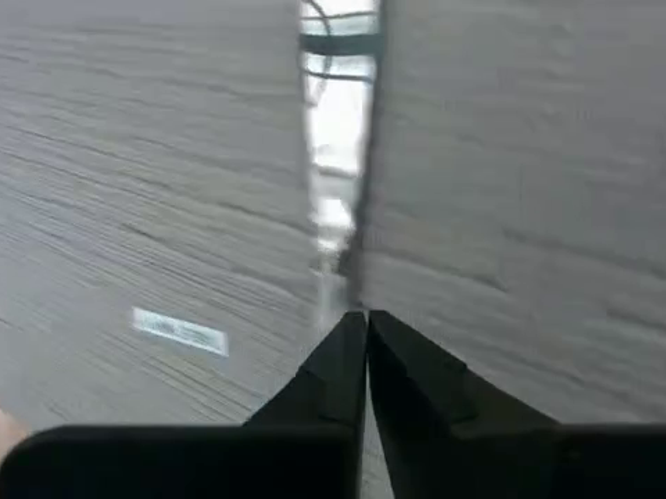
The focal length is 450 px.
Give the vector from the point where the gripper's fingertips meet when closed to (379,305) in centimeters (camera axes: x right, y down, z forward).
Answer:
(0.6, -0.4, 1.5)

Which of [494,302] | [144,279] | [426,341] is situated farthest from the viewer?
[144,279]

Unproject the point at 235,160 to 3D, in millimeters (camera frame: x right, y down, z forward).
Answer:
(-30, -28, 138)

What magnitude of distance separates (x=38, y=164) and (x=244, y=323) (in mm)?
121

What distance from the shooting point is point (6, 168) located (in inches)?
7.89

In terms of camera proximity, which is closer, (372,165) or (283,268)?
(372,165)

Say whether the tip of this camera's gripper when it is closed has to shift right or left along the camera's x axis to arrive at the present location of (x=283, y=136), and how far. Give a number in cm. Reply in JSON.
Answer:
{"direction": "left", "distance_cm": 2.1}

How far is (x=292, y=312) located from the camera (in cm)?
13.8

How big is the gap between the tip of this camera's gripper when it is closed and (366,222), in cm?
2.8

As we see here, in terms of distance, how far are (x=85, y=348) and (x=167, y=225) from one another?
0.09 metres

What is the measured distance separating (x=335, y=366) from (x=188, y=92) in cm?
10.7

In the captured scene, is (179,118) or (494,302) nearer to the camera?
(494,302)

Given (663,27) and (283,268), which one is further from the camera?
(283,268)

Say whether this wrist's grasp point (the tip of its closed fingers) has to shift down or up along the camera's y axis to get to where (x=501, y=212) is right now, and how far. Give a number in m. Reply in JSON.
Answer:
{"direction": "up", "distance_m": 0.028}

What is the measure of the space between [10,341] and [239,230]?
0.580 feet

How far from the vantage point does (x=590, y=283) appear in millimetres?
100

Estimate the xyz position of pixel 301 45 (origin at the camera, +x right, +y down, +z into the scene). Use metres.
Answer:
(-0.008, -0.055, 0.120)

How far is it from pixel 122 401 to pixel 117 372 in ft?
0.04

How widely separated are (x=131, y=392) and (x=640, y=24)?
0.21m

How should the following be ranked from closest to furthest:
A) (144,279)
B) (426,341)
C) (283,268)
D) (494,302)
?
(426,341)
(494,302)
(283,268)
(144,279)

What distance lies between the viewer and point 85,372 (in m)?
0.20

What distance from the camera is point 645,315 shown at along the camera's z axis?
9.6cm

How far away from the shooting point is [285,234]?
0.13m

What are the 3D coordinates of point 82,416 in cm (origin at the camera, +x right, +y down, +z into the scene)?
(-12.2, 8.1, 21.2)

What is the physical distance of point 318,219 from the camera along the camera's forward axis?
127mm

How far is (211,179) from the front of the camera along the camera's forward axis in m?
0.14

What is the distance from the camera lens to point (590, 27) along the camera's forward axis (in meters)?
0.09
